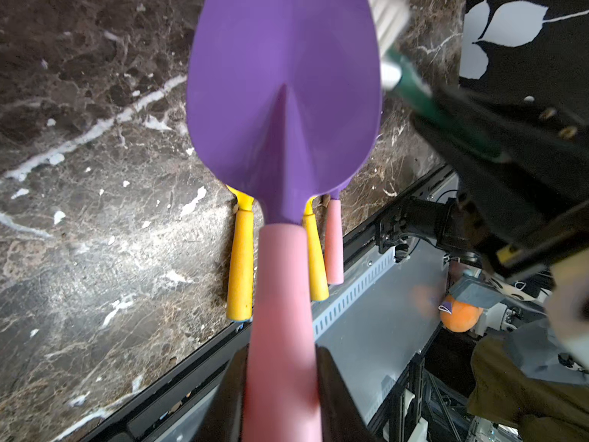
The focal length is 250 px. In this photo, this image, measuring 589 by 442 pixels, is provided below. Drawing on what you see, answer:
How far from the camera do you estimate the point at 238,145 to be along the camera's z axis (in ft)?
0.30

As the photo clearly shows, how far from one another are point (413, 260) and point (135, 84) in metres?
0.62

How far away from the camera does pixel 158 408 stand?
0.07 meters

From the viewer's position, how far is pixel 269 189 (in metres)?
0.09

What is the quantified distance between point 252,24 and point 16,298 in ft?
0.69

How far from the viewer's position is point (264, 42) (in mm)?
89

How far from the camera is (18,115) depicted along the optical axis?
0.445 feet

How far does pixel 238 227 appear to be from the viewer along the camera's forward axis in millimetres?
247

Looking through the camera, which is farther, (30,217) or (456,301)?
(456,301)

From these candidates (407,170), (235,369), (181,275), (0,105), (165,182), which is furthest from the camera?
(407,170)

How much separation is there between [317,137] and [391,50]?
60 mm

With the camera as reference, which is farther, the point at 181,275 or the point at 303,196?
the point at 181,275

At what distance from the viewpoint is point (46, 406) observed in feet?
0.58

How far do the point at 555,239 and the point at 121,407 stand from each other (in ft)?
1.08

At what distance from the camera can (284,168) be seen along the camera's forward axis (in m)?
0.09

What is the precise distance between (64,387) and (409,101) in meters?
0.29

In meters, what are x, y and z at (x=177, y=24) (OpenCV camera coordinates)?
(-0.089, -0.139, 0.182)

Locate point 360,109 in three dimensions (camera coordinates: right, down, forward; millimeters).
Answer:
(23, -37, 92)

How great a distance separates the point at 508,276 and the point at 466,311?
794 mm

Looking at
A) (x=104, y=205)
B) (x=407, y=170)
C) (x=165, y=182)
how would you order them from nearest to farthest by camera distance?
(x=104, y=205), (x=165, y=182), (x=407, y=170)

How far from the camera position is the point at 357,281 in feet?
1.49

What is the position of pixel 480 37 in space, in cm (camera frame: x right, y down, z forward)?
(40.3, -37.7, 58.0)

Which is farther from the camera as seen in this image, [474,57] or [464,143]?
[474,57]
